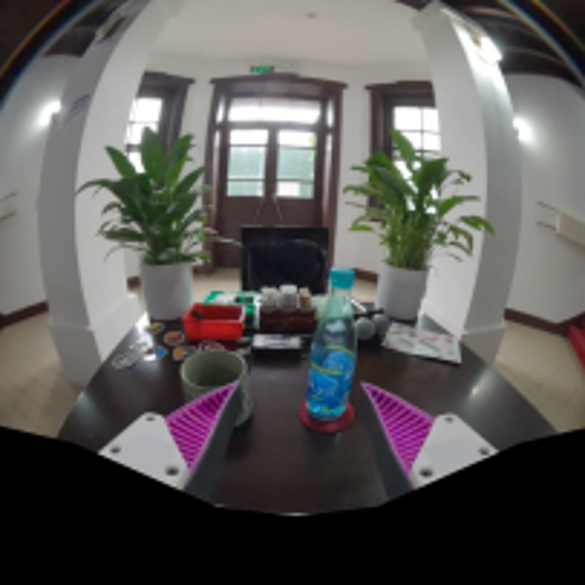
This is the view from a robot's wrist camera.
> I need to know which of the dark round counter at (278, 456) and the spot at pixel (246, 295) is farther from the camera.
the spot at pixel (246, 295)
